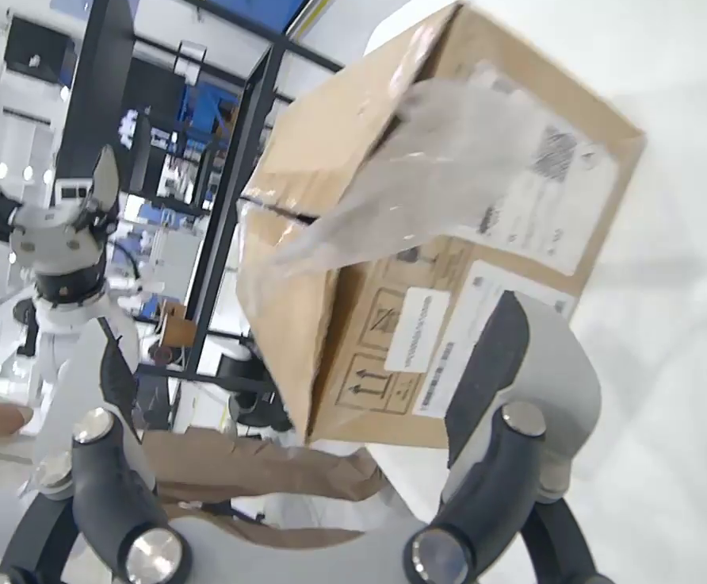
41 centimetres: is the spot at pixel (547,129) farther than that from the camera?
no
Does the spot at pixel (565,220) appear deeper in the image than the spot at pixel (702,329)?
yes
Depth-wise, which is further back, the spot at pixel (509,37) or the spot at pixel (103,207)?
Of the spot at pixel (509,37) and the spot at pixel (103,207), the more distant from the viewpoint is the spot at pixel (103,207).
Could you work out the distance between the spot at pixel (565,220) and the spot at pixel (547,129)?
The distance separating the spot at pixel (565,220) and the spot at pixel (547,129) is roughly 5.8 centimetres.
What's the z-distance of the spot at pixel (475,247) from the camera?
The spot at pixel (475,247) appears at a camera distance of 22.0 centimetres.
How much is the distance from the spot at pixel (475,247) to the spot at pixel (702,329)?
The spot at pixel (475,247) and the spot at pixel (702,329) sit about 12.3 centimetres from each other.
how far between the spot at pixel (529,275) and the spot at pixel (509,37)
The straight-line distance between the spot at pixel (529,275) and the spot at pixel (509,37) is 13.3 centimetres.
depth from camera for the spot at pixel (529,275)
The distance from the camera to the spot at pixel (529,275) is 24.3 centimetres.
